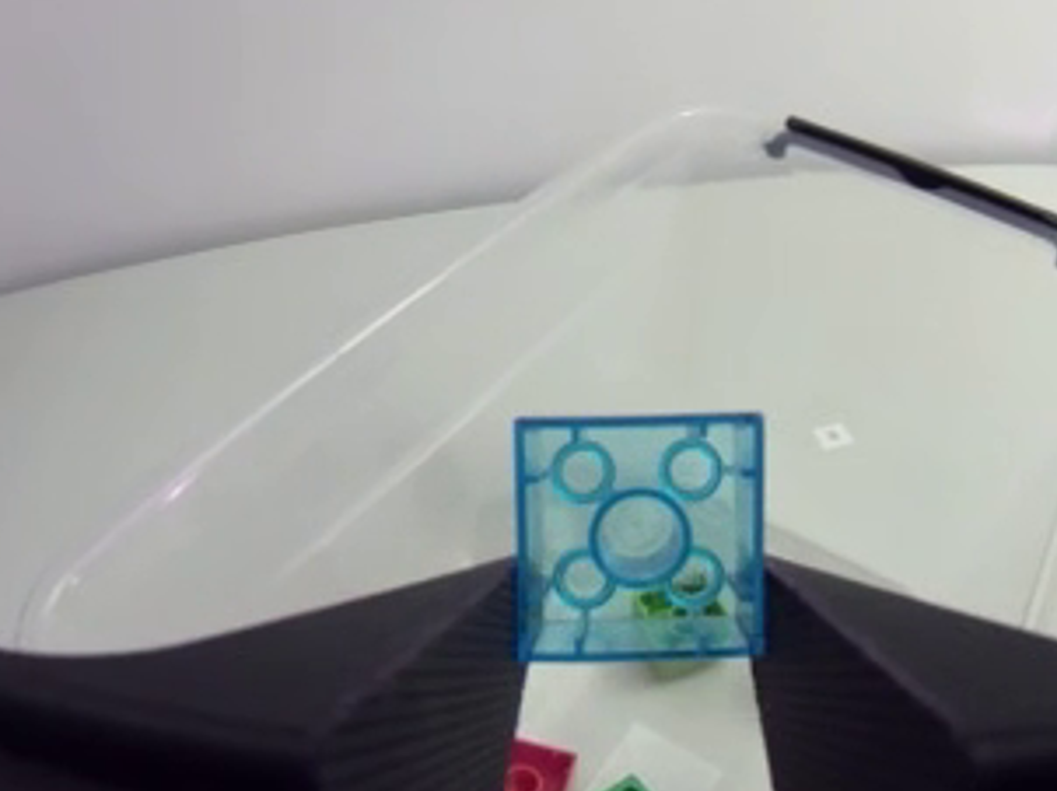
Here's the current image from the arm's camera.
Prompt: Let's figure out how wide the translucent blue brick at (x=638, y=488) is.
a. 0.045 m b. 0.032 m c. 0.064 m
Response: b.

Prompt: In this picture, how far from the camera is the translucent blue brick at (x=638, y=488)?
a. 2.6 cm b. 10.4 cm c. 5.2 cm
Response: b.

